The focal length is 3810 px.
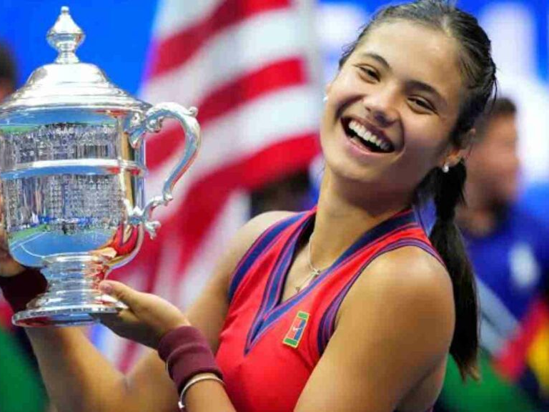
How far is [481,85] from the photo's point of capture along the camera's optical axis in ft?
21.0

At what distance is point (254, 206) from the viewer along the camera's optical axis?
10726 mm

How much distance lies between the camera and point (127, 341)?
10.8 meters

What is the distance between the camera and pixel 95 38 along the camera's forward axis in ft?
38.1

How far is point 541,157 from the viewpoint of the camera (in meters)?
13.2

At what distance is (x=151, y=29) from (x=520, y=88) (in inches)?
57.9

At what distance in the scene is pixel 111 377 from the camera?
671cm

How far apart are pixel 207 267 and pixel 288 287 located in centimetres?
431

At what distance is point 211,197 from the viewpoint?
10.9 m

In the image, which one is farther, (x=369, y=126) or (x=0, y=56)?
(x=0, y=56)

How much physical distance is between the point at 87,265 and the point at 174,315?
0.20 meters

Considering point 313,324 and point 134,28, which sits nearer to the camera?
point 313,324

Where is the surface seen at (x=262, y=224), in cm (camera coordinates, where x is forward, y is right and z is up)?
(679, -2, -3)

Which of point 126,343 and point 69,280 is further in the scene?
point 126,343

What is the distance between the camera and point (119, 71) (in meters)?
11.7

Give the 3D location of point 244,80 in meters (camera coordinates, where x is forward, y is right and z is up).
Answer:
(11.05, -0.09, 0.36)

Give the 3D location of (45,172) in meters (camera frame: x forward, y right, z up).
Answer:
(6.21, -0.37, 0.06)

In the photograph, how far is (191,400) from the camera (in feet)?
19.9

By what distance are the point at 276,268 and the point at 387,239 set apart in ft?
1.02

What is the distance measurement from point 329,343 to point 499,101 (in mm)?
5946

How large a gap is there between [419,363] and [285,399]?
229 millimetres
